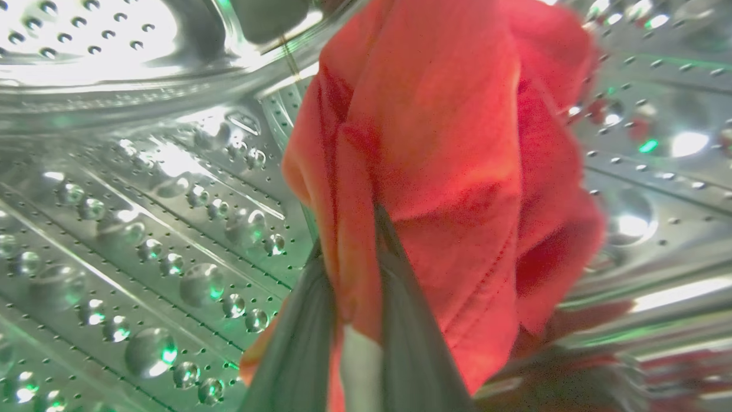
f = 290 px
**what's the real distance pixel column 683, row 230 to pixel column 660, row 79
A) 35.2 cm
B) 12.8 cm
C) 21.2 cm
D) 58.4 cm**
B

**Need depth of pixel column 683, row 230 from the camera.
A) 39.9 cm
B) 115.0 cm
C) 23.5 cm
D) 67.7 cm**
C

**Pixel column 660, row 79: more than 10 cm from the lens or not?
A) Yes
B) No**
A

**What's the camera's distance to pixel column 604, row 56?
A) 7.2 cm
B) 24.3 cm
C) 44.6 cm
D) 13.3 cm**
B

